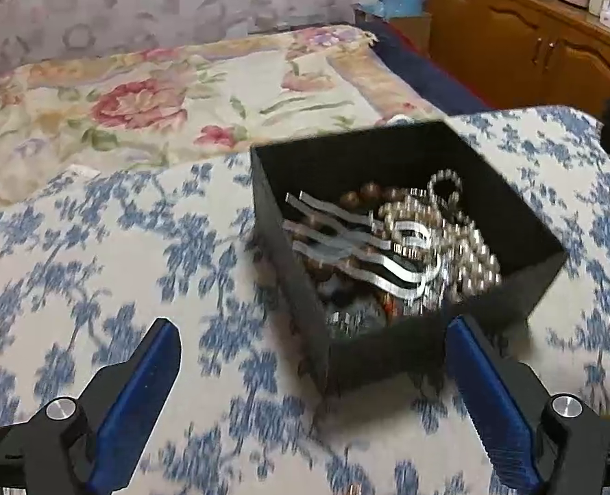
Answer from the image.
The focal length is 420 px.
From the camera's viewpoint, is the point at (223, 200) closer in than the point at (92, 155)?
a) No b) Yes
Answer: b
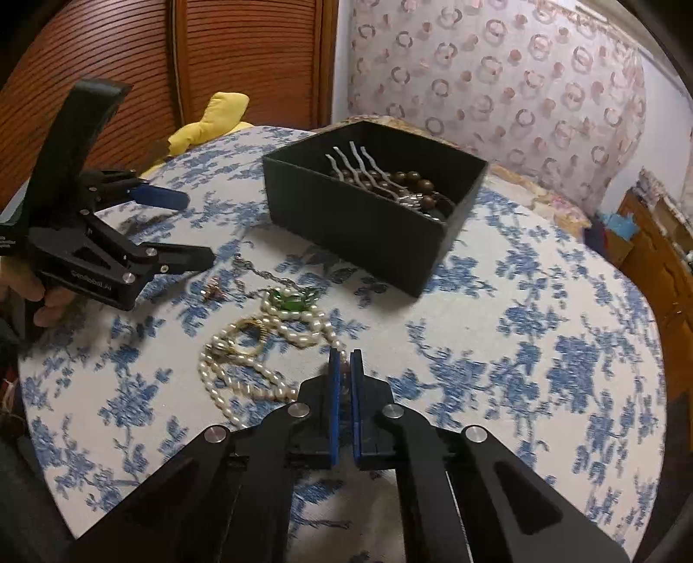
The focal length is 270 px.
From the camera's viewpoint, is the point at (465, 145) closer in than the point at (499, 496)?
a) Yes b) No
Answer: b
